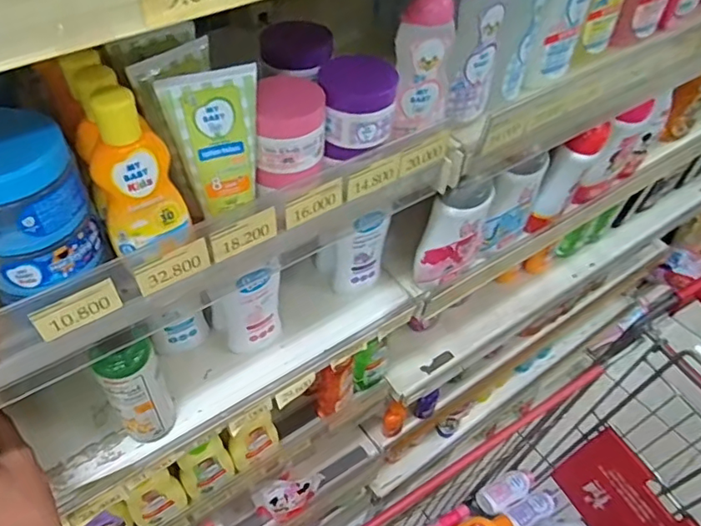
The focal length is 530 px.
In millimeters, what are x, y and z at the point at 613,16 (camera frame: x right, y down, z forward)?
(268, -252, 589)

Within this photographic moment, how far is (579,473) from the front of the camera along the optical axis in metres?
0.972

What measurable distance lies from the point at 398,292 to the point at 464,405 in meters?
0.665

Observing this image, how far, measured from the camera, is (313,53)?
0.433 metres

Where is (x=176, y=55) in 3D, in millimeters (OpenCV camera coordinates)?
(-112, -132, 339)

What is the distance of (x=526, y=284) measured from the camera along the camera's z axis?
976 millimetres

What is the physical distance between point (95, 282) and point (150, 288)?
37 mm

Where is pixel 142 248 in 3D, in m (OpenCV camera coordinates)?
(-0.134, -0.009, 0.332)

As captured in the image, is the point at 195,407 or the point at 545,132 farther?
the point at 545,132

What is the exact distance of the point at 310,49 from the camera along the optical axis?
43.3 centimetres

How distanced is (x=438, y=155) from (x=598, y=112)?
414mm

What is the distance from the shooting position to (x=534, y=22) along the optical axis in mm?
484

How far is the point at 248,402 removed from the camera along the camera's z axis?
54.6 centimetres

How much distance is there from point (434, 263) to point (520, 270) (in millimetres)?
427

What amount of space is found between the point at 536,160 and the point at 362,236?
20.8cm

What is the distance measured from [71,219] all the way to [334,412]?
19.84 inches

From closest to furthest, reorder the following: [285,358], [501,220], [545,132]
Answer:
[285,358]
[501,220]
[545,132]

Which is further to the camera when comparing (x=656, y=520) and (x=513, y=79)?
(x=656, y=520)

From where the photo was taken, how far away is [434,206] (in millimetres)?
569

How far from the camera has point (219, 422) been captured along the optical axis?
53.0 cm

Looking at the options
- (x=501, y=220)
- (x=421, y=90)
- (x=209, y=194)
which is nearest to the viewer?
(x=209, y=194)

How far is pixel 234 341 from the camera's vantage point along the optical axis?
0.550 meters

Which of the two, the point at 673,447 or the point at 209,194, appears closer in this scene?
the point at 209,194
